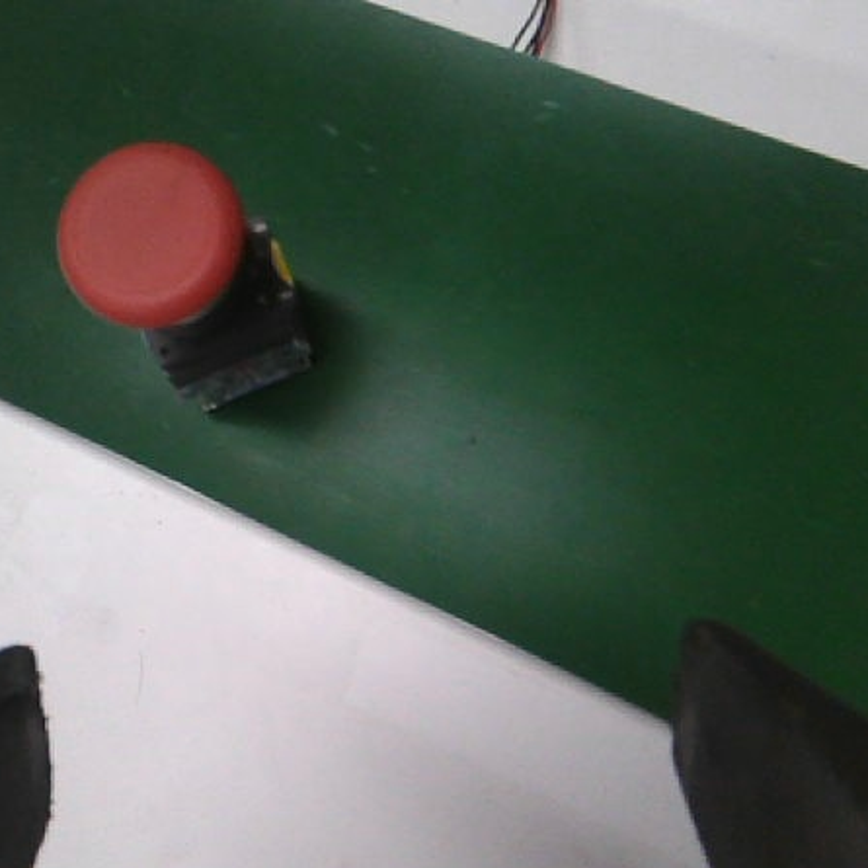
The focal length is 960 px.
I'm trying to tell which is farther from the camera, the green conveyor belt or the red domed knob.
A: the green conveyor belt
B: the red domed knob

A: the green conveyor belt

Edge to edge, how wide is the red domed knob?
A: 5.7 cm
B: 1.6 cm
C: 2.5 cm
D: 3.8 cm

D: 3.8 cm

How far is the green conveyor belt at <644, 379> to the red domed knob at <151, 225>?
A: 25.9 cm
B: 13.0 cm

B: 13.0 cm

